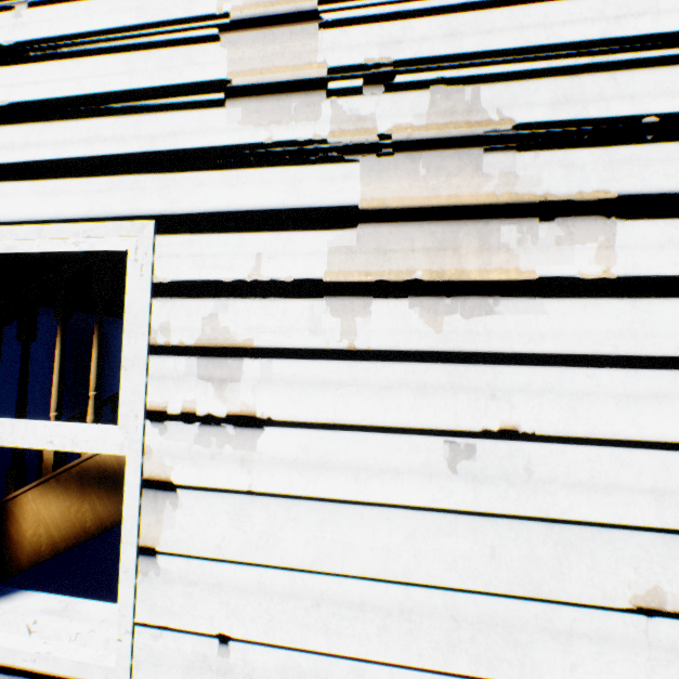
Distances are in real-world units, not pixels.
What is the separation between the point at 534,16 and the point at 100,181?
1.58 meters

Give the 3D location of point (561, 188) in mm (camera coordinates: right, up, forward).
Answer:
(672, 456, 1058)

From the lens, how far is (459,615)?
103 cm

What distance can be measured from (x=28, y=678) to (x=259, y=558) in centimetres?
99

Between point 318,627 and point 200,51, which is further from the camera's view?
point 200,51

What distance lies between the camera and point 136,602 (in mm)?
1180

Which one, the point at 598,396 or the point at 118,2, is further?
the point at 118,2

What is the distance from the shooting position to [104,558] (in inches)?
138

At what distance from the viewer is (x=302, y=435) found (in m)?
1.13

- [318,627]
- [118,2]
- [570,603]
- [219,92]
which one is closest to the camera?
[570,603]

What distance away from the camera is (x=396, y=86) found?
115 centimetres

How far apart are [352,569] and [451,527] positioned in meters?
0.33

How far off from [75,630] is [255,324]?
1.31m

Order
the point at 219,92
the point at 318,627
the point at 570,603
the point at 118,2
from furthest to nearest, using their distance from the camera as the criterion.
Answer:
1. the point at 118,2
2. the point at 219,92
3. the point at 318,627
4. the point at 570,603

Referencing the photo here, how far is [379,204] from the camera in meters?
1.14

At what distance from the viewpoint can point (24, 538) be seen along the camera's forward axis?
1500 millimetres

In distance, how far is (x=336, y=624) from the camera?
3.54 ft

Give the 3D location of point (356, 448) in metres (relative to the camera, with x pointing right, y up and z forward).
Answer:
(0.05, -0.35, 1.10)

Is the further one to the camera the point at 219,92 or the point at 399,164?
the point at 219,92

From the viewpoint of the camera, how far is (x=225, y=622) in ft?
3.71

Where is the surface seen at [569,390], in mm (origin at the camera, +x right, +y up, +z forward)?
(673, -150, 1020)

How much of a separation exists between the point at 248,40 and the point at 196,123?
347mm

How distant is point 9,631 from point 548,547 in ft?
6.36
